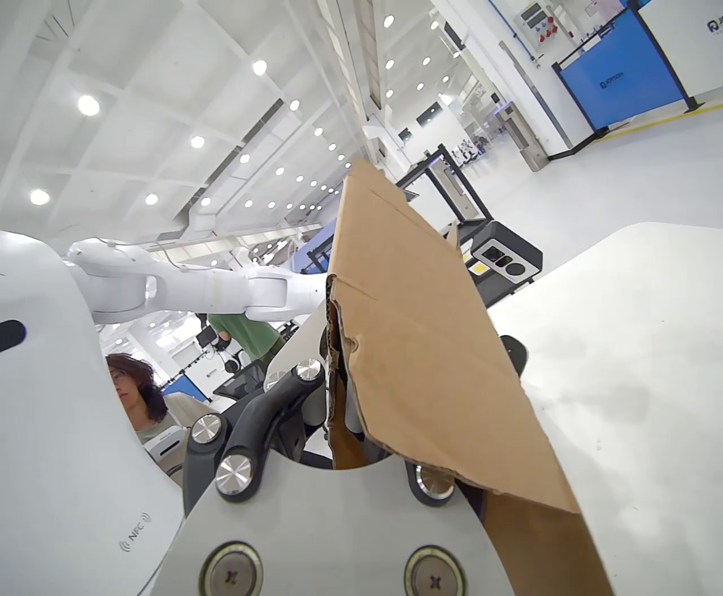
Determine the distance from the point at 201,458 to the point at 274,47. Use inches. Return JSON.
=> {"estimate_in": 183.5}
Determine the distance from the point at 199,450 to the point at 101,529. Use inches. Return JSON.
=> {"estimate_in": 12.1}
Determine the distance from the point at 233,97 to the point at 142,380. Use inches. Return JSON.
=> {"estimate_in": 155.5}
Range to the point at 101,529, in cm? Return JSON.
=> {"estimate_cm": 23.7}
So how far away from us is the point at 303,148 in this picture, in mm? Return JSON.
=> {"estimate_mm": 5288}
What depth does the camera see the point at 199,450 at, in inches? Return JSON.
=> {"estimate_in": 2.8}
